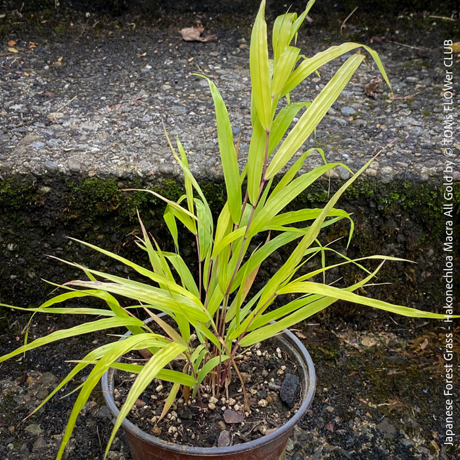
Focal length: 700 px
### depth check: point x=430, y=172 vs the dried brown leaf at x=195, y=33, which is farther
The dried brown leaf at x=195, y=33.

### depth check: point x=194, y=50 vs the black plastic pot, which is farther
Point x=194, y=50.

### depth check: point x=200, y=37 vs point x=261, y=148, which is farther
Point x=200, y=37.

### What's the straight distance from the dried brown leaf at x=195, y=33 over to point x=200, y=37, in m?
0.006 m.

### how far between the black plastic pot at x=236, y=451 and point x=194, y=50
I need it in m.
0.419 m.

